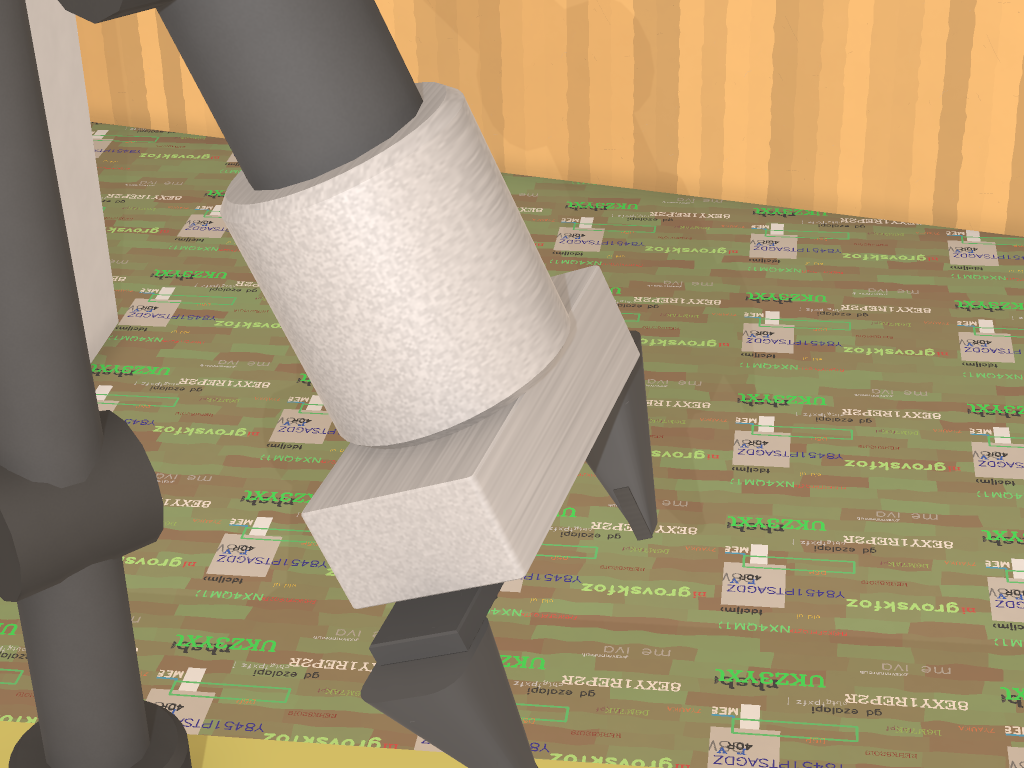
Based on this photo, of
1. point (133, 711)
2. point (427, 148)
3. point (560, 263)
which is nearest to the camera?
point (427, 148)

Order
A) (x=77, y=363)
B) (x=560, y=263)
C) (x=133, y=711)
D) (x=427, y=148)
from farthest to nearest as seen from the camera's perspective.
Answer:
(x=560, y=263)
(x=133, y=711)
(x=77, y=363)
(x=427, y=148)

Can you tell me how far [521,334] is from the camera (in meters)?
0.450

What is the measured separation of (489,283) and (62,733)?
442 millimetres

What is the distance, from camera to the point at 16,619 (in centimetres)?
221.8

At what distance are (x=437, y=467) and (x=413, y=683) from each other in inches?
1.88

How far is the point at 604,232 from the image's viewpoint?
306.1cm

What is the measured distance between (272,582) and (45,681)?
1.473 metres

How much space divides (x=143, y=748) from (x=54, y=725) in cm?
4.2

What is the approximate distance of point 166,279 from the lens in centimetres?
296.0

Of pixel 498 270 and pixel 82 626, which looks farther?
pixel 82 626

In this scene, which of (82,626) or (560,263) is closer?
(82,626)

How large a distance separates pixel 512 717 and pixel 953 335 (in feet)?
7.783

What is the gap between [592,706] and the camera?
205.7 centimetres

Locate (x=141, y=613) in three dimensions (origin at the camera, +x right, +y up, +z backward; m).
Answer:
(-0.416, -0.258, -2.222)

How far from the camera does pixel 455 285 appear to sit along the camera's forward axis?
1.438 feet

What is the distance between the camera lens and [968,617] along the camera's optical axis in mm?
2173

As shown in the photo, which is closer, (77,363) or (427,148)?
(427,148)

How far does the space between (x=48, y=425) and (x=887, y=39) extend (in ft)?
7.780

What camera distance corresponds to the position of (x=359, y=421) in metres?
0.456

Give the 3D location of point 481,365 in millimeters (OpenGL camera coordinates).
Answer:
(-7, 4, -445)

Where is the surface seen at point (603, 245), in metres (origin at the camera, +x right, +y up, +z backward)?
(0.140, 0.211, -3.021)

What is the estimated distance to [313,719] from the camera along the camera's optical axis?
2.051 meters
